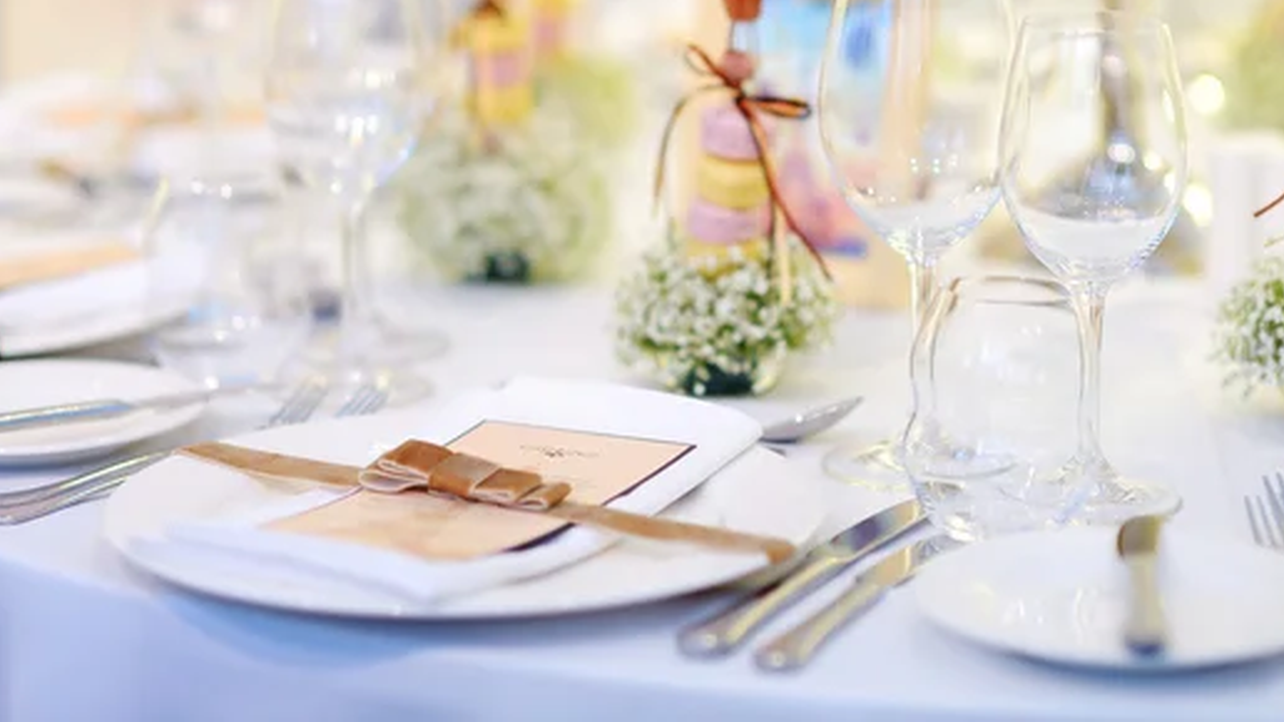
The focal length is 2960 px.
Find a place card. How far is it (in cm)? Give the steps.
Pixel: (488, 521)
Edges: (265, 526), (693, 446)
Size in the image = sqrt((693 - 265)^2 + (526 - 446)^2) = 435 px
Real size: about 16.9 cm
Depth = focal length * real size / size in the image = 2960 * 16.9 / 435 = 115.0 cm
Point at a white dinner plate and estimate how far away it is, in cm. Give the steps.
Pixel: (558, 591)
Edges: (105, 526), (807, 541)
Size in the image = sqrt((807 - 105)^2 + (541 - 526)^2) = 702 px
Real size: about 26.7 cm
Depth = focal length * real size / size in the image = 2960 * 26.7 / 702 = 112.6 cm
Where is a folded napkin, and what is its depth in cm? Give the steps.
Pixel: (461, 539)
Edges: (153, 553), (755, 424)
Size in the image = sqrt((755 - 153)^2 + (553 - 424)^2) = 616 px
Real size: about 23.6 cm
Depth = focal length * real size / size in the image = 2960 * 23.6 / 616 = 113.4 cm
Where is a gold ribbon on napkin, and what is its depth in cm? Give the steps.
Pixel: (483, 489)
Edges: (185, 449), (792, 548)
Size in the image = sqrt((792 - 185)^2 + (548 - 449)^2) = 615 px
Real size: about 24.0 cm
Depth = focal length * real size / size in the image = 2960 * 24.0 / 615 = 115.5 cm
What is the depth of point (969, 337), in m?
1.161
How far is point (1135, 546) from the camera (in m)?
1.080
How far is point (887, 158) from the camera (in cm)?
125.8
